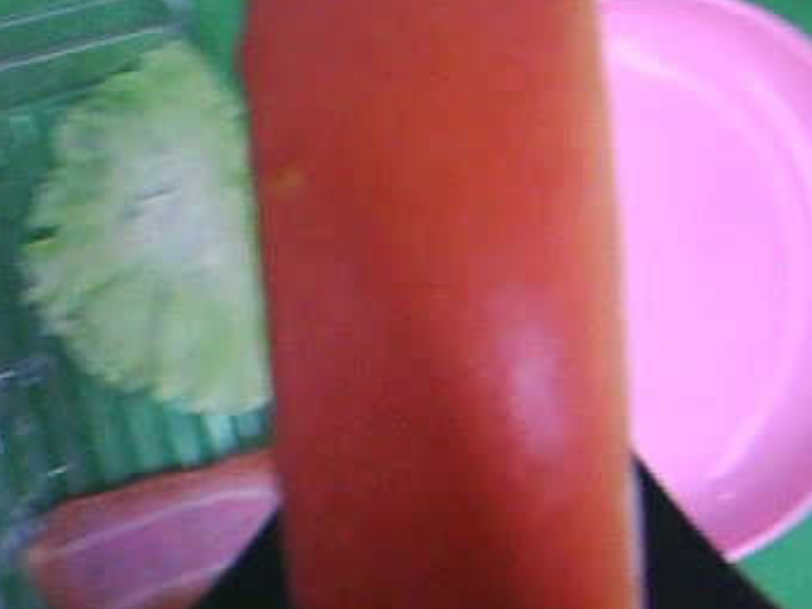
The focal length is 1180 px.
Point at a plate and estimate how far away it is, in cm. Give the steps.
Position in the image: (767, 249)
Endpoints: (744, 1), (787, 529)
Span in the image = √((787 − 744)² + (529 − 1)²) = 530 px
Actual span ≈ 19.1 cm
Depth = focal length × actual span ÷ span in the image = 1180 × 19.1 ÷ 530 = 42.5 cm
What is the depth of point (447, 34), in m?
0.06
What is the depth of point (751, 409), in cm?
44.4
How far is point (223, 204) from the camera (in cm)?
38.6
